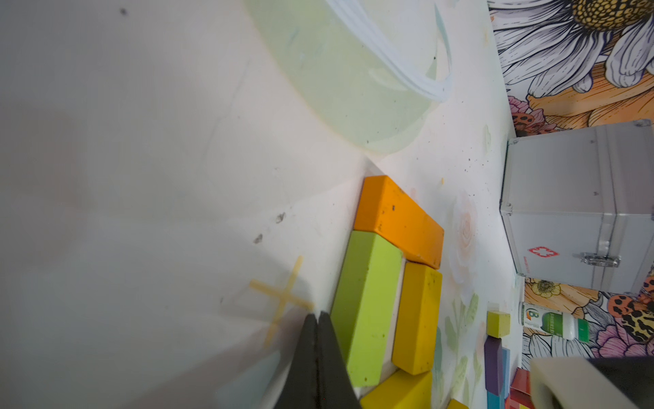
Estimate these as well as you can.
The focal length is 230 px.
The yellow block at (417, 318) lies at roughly 140 millimeters from the camera.
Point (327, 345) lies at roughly 75 millimeters from the camera.
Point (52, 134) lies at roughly 49 millimeters from the camera.
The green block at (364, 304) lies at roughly 102 millimeters from the camera.
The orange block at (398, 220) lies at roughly 122 millimeters from the camera.
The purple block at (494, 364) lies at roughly 299 millimeters from the camera.
